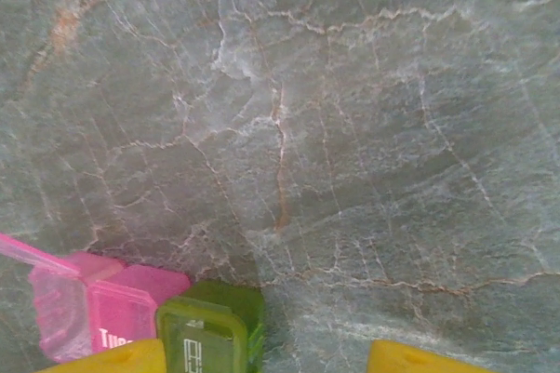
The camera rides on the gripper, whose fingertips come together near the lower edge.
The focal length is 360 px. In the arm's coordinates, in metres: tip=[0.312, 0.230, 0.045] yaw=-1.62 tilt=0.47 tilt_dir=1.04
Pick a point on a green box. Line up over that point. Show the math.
Green box: at (208, 357)
Spot straight below the gripper: (301, 311)
Offset right in the picture ≈ -0.019 m
Offset up in the picture ≈ -0.007 m
Picture right, in the arm's axes = (cos(yaw), sin(yaw)) = (cos(-1.62), sin(-1.62)) = (-0.049, -0.999)
Picture up, in the arm's axes = (-sin(yaw), cos(yaw)) = (0.999, -0.049)
Move = offset right · picture right + offset up · picture up = -0.019 · (-0.049, -0.999) + (-0.007) · (0.999, -0.049) = (-0.006, 0.019) m
Target = tip + move = (0.312, 0.230) + (-0.006, 0.019) = (0.306, 0.249) m
Length of the move = √((-0.006)² + 0.019²) = 0.01992 m
Lined up to begin with (within 0.02 m)? 0.01992 < 0.02, so yes
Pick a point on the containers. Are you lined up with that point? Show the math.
Containers: at (105, 312)
Spot straight below the gripper: (301, 311)
Offset right in the picture ≈ -0.058 m
Offset up in the picture ≈ -0.001 m
Picture right, in the arm's axes = (cos(yaw), sin(yaw)) = (cos(-1.62), sin(-1.62)) = (-0.049, -0.999)
Picture up, in the arm's axes = (-sin(yaw), cos(yaw)) = (0.999, -0.049)
Move = offset right · picture right + offset up · picture up = -0.058 · (-0.049, -0.999) + (-0.001) · (0.999, -0.049) = (0.002, 0.058) m
Target = tip + move = (0.312, 0.230) + (0.002, 0.058) = (0.314, 0.288) m
Length of the move = √(0.002² + 0.058²) = 0.058 m
Lined up (within 0.02 m)? 0.058 ≥ 0.02, so no
